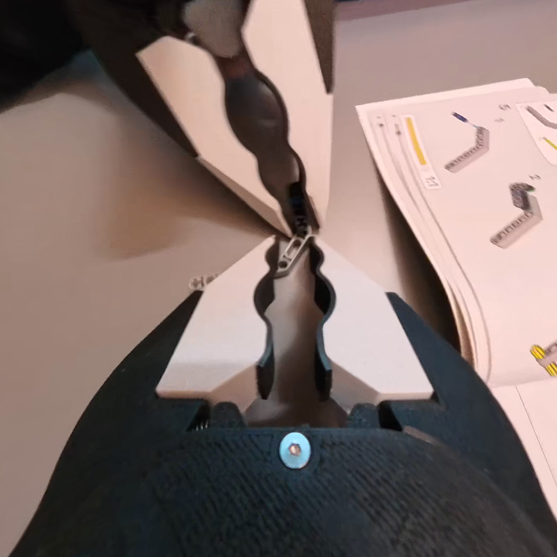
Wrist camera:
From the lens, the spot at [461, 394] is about 6.2 centimetres away.
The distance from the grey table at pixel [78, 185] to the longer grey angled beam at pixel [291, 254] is 14.3 centimetres.
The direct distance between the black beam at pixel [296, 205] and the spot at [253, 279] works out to 6.9 centimetres.
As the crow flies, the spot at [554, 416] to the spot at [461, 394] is 11.9 centimetres.
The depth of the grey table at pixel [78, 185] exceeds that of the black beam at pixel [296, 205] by 2.4 centimetres.
